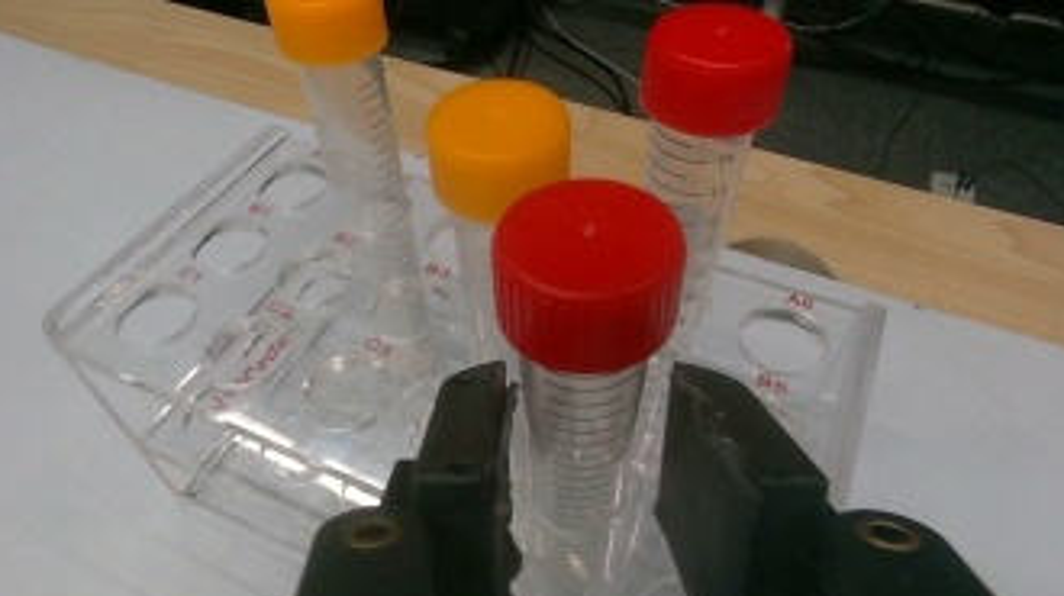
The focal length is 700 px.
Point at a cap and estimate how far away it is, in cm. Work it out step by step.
Location: (588, 249)
Edges: (590, 182), (590, 372)
Apparent size = 372 − 182 = 190 px
Actual size ≈ 1.9 cm
Distance = focal length × actual size / apparent size = 700 × 1.9 / 190 = 7.0 cm
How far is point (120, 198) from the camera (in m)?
0.284
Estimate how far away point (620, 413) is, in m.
0.081
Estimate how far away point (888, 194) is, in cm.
31.3
